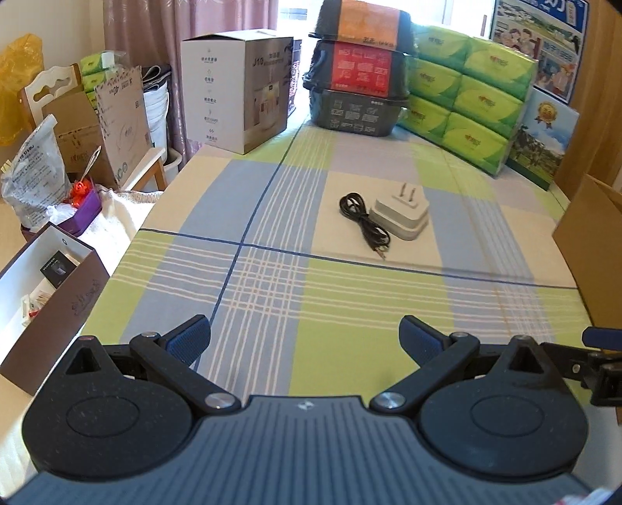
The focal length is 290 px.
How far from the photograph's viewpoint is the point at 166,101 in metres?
1.195

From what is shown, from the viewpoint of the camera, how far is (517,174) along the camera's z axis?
0.508 metres

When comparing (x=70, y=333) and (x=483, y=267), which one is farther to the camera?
(x=70, y=333)

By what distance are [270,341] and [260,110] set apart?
346mm

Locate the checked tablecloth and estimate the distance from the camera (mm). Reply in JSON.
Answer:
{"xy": [272, 303], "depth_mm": 249}

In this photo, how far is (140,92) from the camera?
37.83 inches

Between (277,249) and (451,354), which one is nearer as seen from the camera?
(451,354)

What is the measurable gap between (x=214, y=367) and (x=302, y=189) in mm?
250

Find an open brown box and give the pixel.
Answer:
(51, 295)

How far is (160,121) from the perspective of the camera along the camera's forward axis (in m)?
1.210

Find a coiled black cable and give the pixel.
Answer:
(360, 220)

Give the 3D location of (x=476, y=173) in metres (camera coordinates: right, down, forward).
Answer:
(0.327, -0.140, 0.472)

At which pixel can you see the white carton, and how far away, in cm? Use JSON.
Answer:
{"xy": [237, 93], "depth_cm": 36.1}

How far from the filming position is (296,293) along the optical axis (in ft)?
0.849

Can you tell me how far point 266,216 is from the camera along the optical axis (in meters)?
0.331

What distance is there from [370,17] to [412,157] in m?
0.266

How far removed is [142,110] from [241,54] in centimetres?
99.1

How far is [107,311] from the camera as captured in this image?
0.720 ft

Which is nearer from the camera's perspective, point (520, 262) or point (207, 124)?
point (520, 262)

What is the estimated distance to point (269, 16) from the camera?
1.018 meters

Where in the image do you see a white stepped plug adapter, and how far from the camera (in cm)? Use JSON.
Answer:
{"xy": [401, 218], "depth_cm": 31.1}

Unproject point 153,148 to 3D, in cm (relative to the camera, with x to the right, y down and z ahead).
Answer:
(-69.6, -45.2, 115.6)
